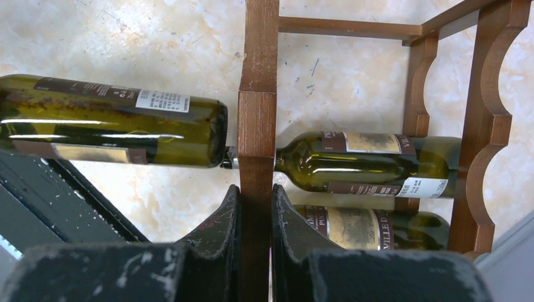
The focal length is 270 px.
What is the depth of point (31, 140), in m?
0.222
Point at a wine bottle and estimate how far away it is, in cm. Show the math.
Pixel: (71, 119)
Edges: (107, 161), (115, 86)
Span in the image = √((115 - 107)² + (161 - 86)²) = 75 px
True span ≈ 6.7 cm
Distance = focal length · true span / span in the image = 270 · 6.7 / 75 = 24.1 cm
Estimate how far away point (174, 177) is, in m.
0.372
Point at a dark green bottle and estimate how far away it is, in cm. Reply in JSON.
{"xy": [360, 229], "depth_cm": 31.4}
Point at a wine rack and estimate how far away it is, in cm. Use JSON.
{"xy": [499, 16], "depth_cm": 22.3}
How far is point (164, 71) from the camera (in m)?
0.353
